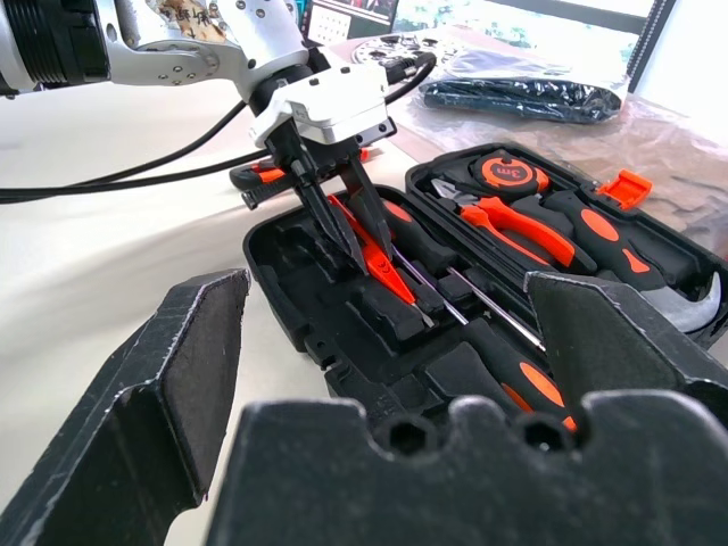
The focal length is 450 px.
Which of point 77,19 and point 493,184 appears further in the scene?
point 493,184

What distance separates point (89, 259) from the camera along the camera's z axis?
357 mm

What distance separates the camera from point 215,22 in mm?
265

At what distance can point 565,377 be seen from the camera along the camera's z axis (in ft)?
0.285

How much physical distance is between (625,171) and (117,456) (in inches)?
18.10

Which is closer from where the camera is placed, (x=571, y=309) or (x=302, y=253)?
(x=571, y=309)

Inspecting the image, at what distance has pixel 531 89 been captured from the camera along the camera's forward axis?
0.525 m

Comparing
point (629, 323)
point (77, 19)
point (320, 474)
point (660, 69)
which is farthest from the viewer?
point (660, 69)

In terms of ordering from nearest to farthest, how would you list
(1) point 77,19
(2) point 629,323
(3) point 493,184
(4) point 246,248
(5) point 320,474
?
(5) point 320,474 → (2) point 629,323 → (1) point 77,19 → (4) point 246,248 → (3) point 493,184

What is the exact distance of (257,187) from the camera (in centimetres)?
41.2

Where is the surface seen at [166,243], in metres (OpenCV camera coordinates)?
(-0.159, -0.019, 0.373)

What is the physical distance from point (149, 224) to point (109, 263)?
52 mm

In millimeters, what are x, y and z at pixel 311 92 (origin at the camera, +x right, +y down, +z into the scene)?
(-25, -90, 235)

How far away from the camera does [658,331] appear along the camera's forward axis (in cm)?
6.5

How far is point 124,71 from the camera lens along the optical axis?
26.6 cm

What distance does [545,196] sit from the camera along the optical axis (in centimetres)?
40.7

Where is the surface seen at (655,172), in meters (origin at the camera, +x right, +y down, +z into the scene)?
(0.285, -0.091, 0.435)

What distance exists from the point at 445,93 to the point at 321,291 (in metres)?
0.363

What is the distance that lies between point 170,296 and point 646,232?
387 mm

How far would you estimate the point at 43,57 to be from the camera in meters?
0.245

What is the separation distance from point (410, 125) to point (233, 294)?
486 mm

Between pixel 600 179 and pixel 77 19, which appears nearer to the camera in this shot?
pixel 77 19

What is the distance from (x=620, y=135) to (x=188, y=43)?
442mm
